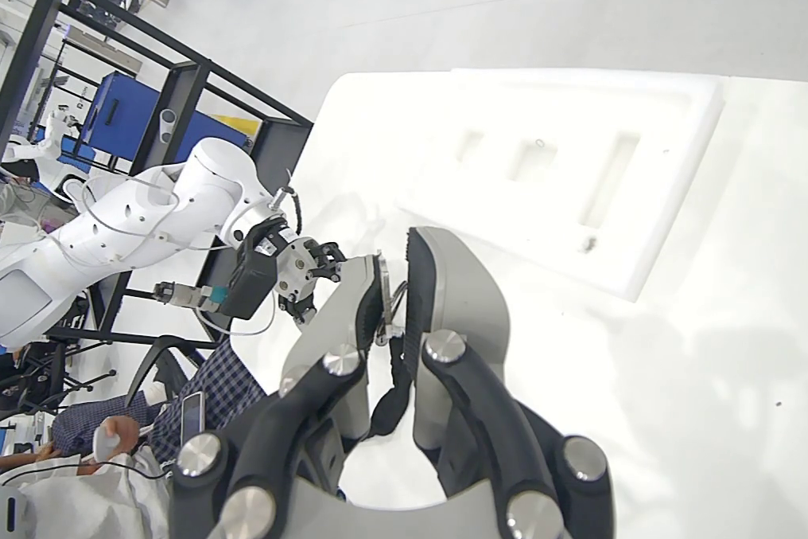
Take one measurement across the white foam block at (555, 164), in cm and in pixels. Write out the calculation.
Physical size ≈ 20.7 cm
Edge pixels: (519, 254), (593, 70)
Size in pixels = sqrt((593 - 519)^2 + (254 - 70)^2) = 198 px
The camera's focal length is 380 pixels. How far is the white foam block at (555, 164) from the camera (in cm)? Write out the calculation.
Depth = focal length * physical size / size in pixels = 380 * 20.7 / 198 = 39.7 cm
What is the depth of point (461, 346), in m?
0.085
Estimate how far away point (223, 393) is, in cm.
86.1
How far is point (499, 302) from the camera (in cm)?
9.8
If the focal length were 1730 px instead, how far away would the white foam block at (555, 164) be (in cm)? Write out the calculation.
Depth = focal length * physical size / size in pixels = 1730 * 20.7 / 198 = 180.9 cm
